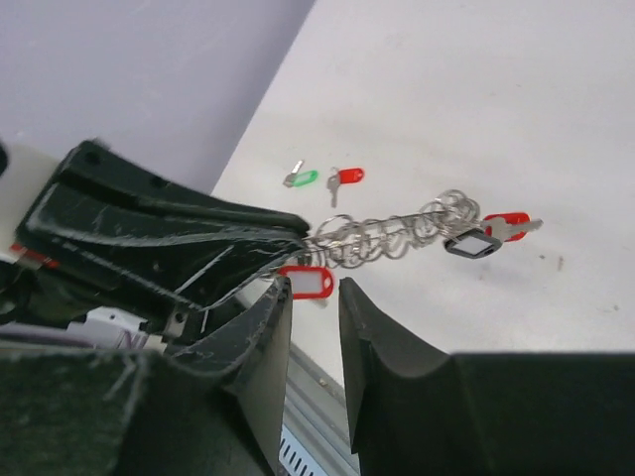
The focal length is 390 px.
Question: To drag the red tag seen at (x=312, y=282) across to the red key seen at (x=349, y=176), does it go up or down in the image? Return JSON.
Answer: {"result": "up"}

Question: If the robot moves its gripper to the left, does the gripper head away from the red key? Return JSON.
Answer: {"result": true}

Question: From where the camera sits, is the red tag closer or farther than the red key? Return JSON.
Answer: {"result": "closer"}

